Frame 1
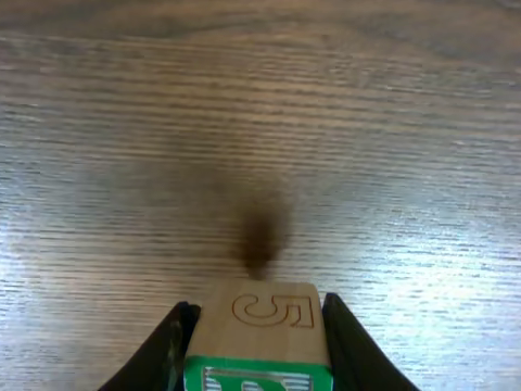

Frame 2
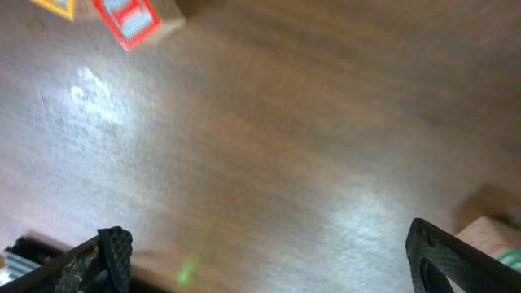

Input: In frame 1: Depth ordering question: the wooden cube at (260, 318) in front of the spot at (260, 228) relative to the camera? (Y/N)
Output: Y
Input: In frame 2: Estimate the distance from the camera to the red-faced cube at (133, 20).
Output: 139 mm or so.
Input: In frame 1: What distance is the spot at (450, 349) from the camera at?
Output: The camera is 133 mm from the spot at (450, 349).
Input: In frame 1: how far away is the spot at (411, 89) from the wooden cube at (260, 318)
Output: Roughly 71 mm in a straight line.
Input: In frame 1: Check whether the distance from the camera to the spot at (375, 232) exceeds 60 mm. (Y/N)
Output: Y
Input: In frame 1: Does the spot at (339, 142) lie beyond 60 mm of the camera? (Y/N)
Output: Y
